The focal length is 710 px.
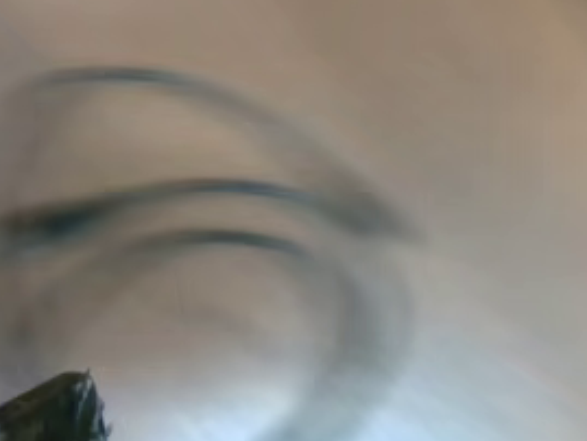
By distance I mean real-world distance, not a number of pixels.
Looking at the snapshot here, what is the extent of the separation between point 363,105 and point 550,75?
10.7 cm

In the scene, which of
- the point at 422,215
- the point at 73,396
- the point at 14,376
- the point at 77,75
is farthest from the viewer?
the point at 422,215

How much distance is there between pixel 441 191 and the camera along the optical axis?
1.067ft

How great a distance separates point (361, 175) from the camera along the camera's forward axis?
0.318 metres

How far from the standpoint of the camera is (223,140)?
30.9 centimetres

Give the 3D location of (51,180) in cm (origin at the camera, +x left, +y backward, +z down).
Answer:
(8.8, -29.3, -1.6)

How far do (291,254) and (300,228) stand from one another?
0.46 inches

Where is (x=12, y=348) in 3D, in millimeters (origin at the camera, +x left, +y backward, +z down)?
(96, -282, 44)

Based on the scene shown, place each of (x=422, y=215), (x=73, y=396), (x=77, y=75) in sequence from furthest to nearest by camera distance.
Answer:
(x=422, y=215), (x=77, y=75), (x=73, y=396)

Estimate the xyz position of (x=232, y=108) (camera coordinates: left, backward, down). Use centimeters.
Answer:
(2.4, -31.2, -4.8)

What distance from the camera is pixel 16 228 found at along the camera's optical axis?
288mm

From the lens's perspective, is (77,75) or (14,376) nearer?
(14,376)

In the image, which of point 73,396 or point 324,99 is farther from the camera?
point 324,99

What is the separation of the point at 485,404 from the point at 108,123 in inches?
7.82

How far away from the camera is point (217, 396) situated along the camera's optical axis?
0.959 feet

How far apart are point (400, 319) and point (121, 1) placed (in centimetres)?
17.8

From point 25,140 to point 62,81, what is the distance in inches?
1.06

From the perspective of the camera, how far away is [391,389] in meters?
0.306

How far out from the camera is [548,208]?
0.336m

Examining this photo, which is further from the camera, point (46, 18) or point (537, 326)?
point (537, 326)

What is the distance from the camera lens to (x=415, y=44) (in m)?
0.335

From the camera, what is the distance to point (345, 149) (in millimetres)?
319
